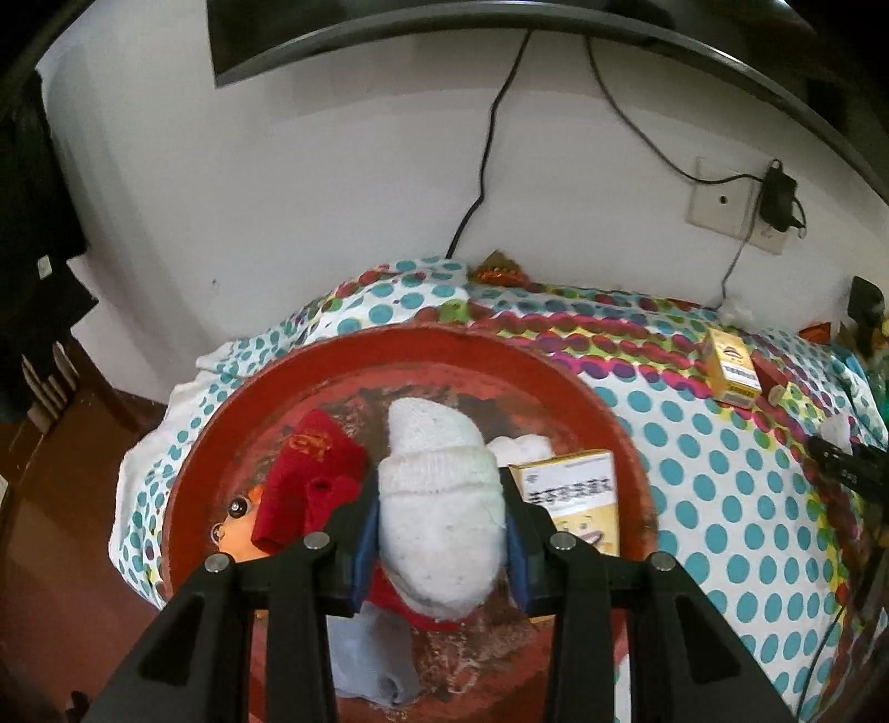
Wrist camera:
Direction in the image for moving the soft knitted white sock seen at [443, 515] to the cloth seen at [634, 347]? Answer up or down.
up
Given the box seen at [720, 362], is the round red tray seen at [486, 671] down or up from it in the picture?
down
Is the soft knitted white sock too broad to fit between fingers with a 2 cm opening?
yes
Does the round red tray seen at [486, 671] have to move farther from or closer to the camera to get to the cloth seen at [634, 347]?
farther
Which direction, right or left, gets the cloth seen at [634, 347] over to the round red tray seen at [486, 671]?
left
